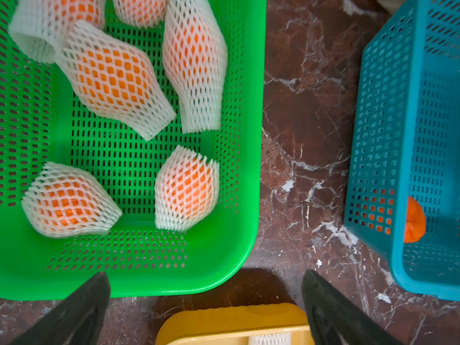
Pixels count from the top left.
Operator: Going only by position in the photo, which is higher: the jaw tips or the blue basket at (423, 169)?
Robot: The blue basket at (423, 169).
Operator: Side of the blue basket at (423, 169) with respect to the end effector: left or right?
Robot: right
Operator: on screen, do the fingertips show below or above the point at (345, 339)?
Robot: Above.
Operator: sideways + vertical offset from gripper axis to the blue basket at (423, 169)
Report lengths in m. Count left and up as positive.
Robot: -0.368, -0.055
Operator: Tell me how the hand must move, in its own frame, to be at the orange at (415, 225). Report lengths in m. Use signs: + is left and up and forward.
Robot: -0.262, -0.076, 0.122
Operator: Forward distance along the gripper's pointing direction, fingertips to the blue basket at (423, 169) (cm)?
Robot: 22.8
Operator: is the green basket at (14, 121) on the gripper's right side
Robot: No.
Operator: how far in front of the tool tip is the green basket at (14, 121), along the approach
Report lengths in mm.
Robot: 134
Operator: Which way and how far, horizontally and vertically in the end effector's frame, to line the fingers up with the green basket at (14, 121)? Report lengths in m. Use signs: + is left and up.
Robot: 0.192, 0.042
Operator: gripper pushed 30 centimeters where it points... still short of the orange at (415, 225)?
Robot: No.
